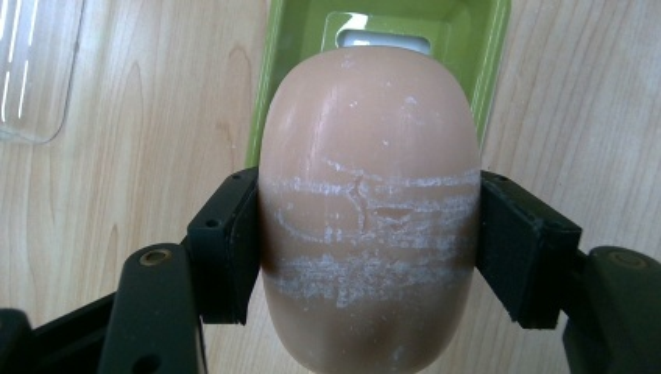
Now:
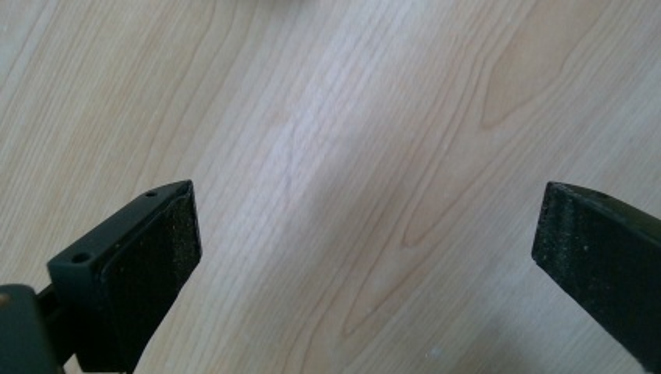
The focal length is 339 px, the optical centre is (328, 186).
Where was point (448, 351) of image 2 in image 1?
out of view
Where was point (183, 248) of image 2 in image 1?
on the gripper
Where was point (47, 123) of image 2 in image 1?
out of view
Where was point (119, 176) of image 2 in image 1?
out of view
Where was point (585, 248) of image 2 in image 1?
on the gripper
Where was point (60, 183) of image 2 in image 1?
out of view
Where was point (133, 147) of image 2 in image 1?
out of view
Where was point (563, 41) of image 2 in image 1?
out of view
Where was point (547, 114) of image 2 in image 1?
out of view
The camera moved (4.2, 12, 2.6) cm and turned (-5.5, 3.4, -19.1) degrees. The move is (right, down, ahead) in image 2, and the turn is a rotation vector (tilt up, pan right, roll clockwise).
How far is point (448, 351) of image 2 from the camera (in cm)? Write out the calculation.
Match in image 1: out of view, so can't triangulate
Depth ≈ 14.7 cm
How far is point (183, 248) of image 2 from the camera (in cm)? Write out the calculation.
Match in image 1: it moves with the camera, so can't triangulate
Depth ≈ 8.0 cm
